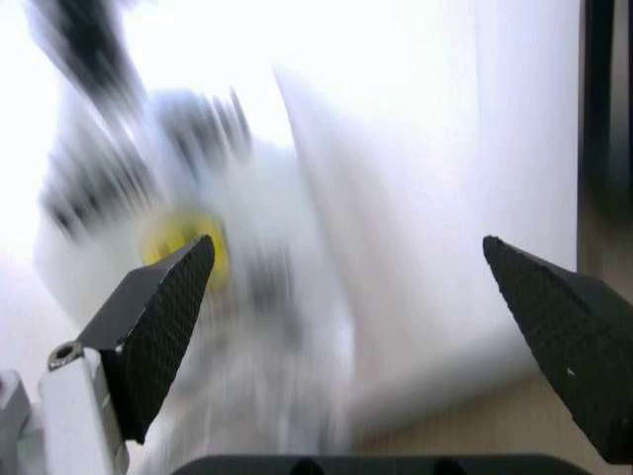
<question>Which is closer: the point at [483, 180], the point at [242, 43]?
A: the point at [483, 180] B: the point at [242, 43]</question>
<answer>B: the point at [242, 43]</answer>
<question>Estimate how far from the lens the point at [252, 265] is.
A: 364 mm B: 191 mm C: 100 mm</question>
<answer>A: 364 mm</answer>
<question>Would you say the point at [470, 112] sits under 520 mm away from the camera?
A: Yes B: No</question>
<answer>A: Yes</answer>
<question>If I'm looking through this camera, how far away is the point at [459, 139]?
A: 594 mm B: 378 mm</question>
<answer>B: 378 mm</answer>
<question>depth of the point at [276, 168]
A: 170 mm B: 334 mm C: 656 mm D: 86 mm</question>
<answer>B: 334 mm</answer>
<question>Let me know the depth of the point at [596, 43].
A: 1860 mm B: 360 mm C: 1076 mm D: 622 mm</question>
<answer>B: 360 mm</answer>
